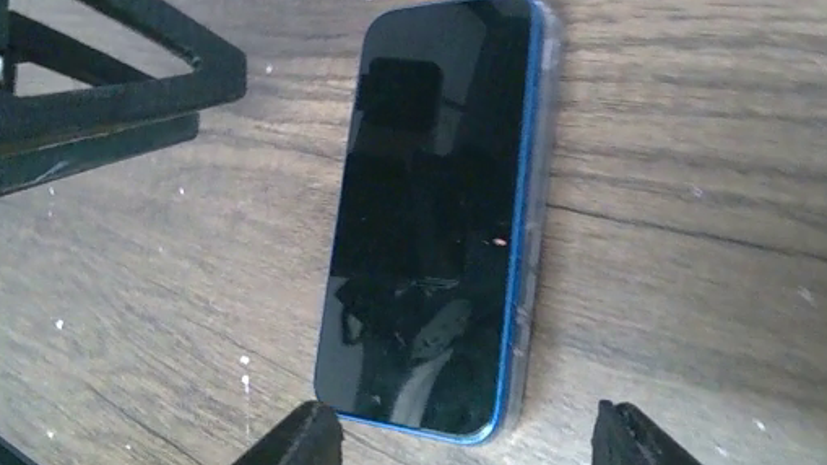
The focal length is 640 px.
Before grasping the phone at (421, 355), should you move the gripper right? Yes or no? no
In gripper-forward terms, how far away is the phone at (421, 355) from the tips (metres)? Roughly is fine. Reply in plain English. The phone at (421, 355): 0.09 metres.
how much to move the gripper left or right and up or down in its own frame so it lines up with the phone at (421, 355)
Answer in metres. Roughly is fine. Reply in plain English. Move 0.01 metres left and 0.05 metres down.
